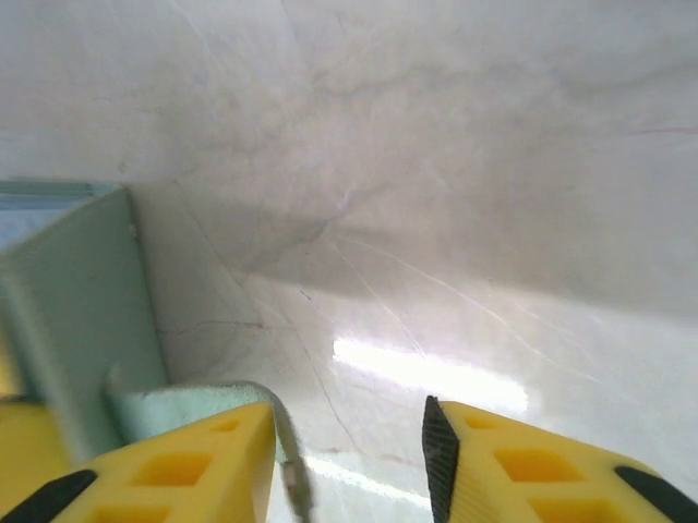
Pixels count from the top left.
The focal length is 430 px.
Input: Please tell me the depth of the point at (165, 192) as seen from the camera.
Output: It's about 150 mm away.
Input: Depth reading at the point at (418, 305)?
Output: About 129 mm from the camera.
Input: In this picture, how far from the camera is the point at (450, 133)?
Output: Maybe 111 mm.
Input: Find the distance between the point at (501, 37) and the camera.
Output: Looks like 101 mm.
Input: Which is nearer to us in this shot, the point at (146, 37) or the point at (394, 73)?
Output: Closer: the point at (394, 73)
Input: Judge whether the point at (626, 72) lies more than 200 mm away from the camera.
Output: nope
